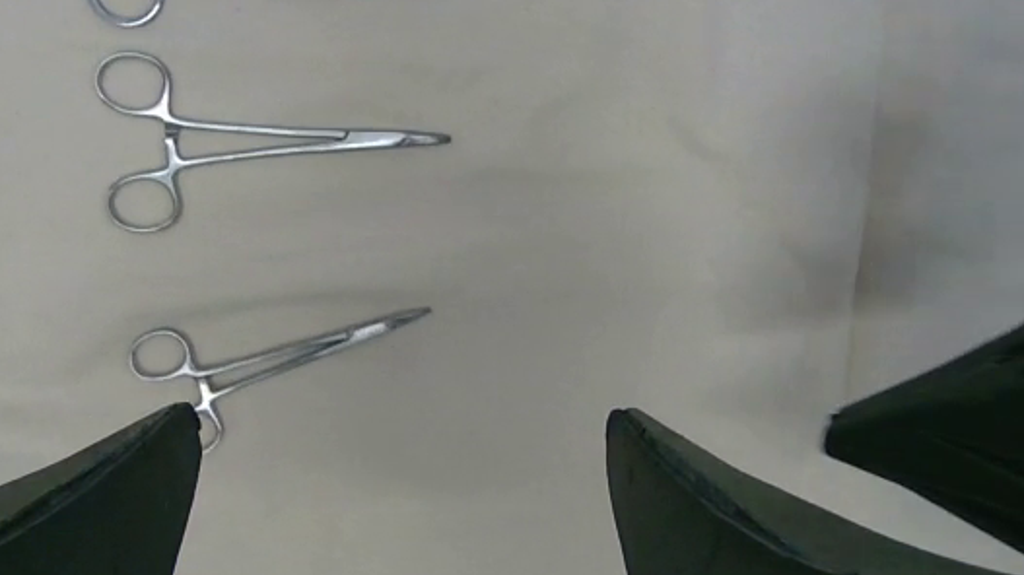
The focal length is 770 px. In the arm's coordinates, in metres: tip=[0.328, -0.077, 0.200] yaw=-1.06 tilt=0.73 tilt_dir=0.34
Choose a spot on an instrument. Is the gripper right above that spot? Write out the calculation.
Instrument: at (325, 140)
Going straight down, the gripper lands at: (359, 302)
Offset right in the picture: about -0.013 m
Offset up in the picture: about 0.067 m
Picture right, in the arm's axes = (cos(yaw), sin(yaw)) = (cos(-1.06), sin(-1.06)) = (0.489, -0.872)
Picture up, in the arm's axes = (-sin(yaw), cos(yaw)) = (0.872, 0.489)
Move = offset right * picture right + offset up * picture up = -0.013 * (0.489, -0.872) + 0.067 * (0.872, 0.489) = (0.052, 0.044) m
Target = tip + move = (0.328, -0.077) + (0.052, 0.044) = (0.380, -0.033) m
Distance to move = sqrt(0.052^2 + 0.044^2) = 0.068 m
Lined up (within 0.02 m)? 0.068 >= 0.02, so no
